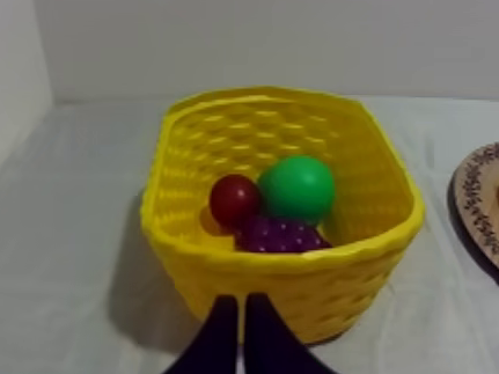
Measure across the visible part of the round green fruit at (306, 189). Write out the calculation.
True span ≈ 7.1 cm
Edge pixels: (260, 178), (334, 196)
Span in pixels = sqrt((334 - 260)^2 + (196 - 178)^2) = 76 px
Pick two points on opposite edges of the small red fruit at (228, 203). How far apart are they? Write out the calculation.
True span ≈ 4.8 cm
Edge pixels: (213, 217), (253, 183)
Span in pixels = sqrt((253 - 213)^2 + (217 - 183)^2) = 52 px
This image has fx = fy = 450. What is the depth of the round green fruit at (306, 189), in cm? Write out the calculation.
Distance = focal length * true span / span in pixels = 450 * 7.1 / 76 = 42.0 cm
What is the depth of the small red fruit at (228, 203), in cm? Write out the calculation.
Distance = focal length * true span / span in pixels = 450 * 4.8 / 52 = 41.5 cm
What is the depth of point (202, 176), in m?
0.449
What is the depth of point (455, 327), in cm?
32.2
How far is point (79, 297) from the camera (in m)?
0.377
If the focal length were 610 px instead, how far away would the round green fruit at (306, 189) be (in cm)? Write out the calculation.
Distance = focal length * true span / span in pixels = 610 * 7.1 / 76 = 57.0 cm
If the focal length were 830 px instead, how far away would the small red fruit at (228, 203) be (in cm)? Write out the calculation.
Distance = focal length * true span / span in pixels = 830 * 4.8 / 52 = 76.6 cm
